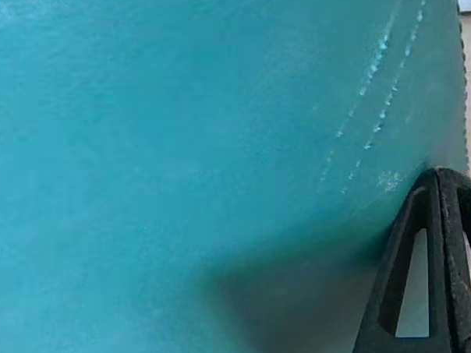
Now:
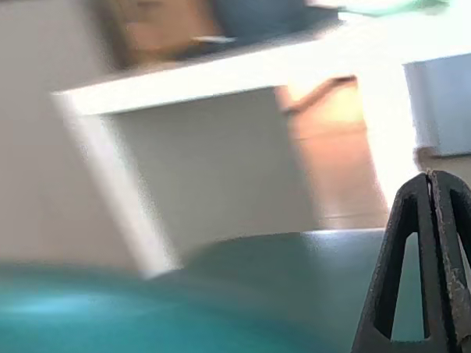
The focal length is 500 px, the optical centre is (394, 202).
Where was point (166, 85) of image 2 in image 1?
out of view
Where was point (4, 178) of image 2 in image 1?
out of view
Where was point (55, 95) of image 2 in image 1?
out of view
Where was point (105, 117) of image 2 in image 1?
out of view
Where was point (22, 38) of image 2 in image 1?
out of view
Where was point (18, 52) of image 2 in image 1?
out of view
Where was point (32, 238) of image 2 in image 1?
out of view
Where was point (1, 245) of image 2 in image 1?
out of view
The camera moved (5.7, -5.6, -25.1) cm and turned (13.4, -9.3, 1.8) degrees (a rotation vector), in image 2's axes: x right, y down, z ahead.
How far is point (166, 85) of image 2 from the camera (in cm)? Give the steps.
In image 1: out of view, so can't triangulate
Estimated depth ≈ 70.5 cm
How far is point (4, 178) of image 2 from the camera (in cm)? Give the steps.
In image 1: out of view, so can't triangulate
Estimated depth ≈ 163.8 cm
